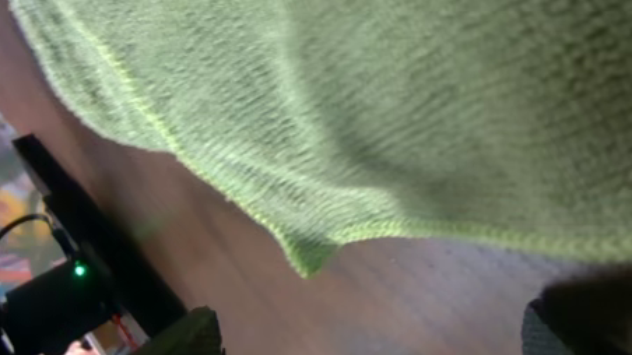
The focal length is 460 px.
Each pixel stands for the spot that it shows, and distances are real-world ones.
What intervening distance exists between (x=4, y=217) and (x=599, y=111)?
54.96 inches

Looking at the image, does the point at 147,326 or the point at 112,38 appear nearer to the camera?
the point at 112,38

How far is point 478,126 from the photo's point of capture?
61mm

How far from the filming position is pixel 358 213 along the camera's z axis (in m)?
0.108

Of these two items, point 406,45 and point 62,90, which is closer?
point 406,45

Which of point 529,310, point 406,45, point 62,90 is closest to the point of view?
point 406,45

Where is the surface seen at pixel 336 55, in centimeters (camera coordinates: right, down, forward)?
(0.4, -2.0, 7.5)

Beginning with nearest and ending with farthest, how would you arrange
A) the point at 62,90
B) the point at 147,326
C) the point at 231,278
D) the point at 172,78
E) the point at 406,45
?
1. the point at 406,45
2. the point at 172,78
3. the point at 62,90
4. the point at 231,278
5. the point at 147,326

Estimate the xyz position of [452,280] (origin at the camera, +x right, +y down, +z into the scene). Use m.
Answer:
(0.033, 0.025, 0.108)

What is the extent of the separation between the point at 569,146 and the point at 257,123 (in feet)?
0.217

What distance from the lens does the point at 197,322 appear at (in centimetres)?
8.8

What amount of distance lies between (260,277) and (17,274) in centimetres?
141.4

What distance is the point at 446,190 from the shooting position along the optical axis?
0.077 meters

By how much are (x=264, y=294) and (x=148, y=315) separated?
0.190 meters

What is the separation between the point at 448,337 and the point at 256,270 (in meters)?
0.103

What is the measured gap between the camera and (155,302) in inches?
14.48

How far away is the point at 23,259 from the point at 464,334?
1.487 metres

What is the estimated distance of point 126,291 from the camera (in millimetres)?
372

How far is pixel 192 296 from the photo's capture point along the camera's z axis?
31.6 centimetres

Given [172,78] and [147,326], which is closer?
[172,78]

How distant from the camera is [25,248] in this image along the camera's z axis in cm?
131.4

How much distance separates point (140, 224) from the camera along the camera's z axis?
0.328 m

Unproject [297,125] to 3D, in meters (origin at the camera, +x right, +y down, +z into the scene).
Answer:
(-0.004, -0.011, 0.093)
